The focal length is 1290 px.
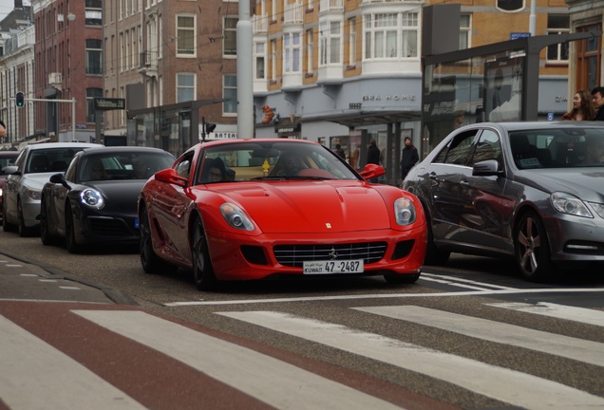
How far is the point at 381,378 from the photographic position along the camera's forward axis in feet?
19.7

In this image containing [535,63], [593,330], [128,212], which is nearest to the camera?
[593,330]

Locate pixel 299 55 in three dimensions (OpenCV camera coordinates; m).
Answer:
(-0.12, -7.50, 64.44)

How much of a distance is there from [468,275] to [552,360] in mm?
5595

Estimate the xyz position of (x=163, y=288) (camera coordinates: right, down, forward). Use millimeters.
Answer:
(-1193, 726, 11102)

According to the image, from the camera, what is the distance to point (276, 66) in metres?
68.6

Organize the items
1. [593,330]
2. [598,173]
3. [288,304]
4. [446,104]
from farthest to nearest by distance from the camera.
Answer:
[446,104] > [598,173] > [288,304] > [593,330]

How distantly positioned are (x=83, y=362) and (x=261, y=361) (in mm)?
879

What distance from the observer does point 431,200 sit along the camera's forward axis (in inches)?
529

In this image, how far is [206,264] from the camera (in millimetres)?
10539

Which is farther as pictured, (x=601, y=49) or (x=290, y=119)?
(x=290, y=119)

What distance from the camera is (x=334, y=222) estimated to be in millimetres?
10312

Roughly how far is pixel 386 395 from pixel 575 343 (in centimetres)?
210

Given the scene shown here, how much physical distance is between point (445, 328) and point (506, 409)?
263 centimetres

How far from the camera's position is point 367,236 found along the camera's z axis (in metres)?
10.3

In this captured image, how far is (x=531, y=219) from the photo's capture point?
1134 cm

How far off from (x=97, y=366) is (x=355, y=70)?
51.8 m

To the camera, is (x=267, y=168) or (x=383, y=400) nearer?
(x=383, y=400)

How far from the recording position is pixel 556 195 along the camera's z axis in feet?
36.1

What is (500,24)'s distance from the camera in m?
53.7

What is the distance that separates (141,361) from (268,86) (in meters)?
63.6

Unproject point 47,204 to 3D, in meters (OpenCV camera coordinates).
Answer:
(-3.69, -0.01, 18.58)

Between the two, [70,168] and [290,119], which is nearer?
[70,168]
